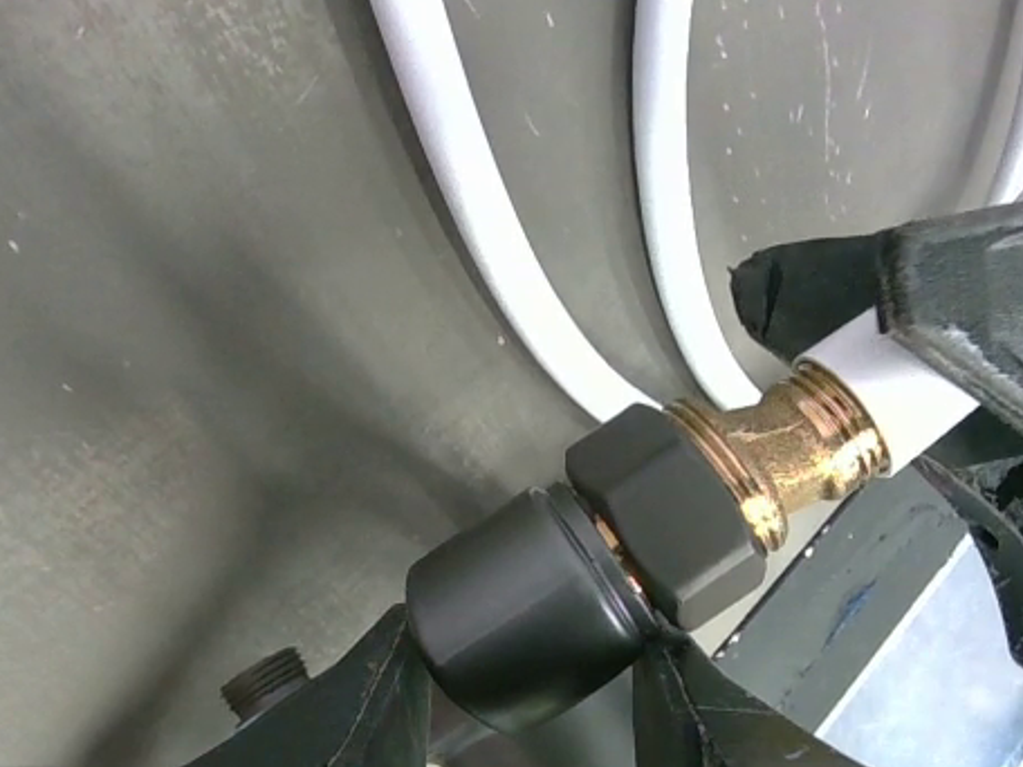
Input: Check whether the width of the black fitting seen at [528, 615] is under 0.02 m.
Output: no
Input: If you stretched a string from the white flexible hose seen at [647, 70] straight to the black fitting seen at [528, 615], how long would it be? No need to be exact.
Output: Somewhere around 17 cm.
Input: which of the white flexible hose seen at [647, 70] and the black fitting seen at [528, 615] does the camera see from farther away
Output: The white flexible hose is further away.
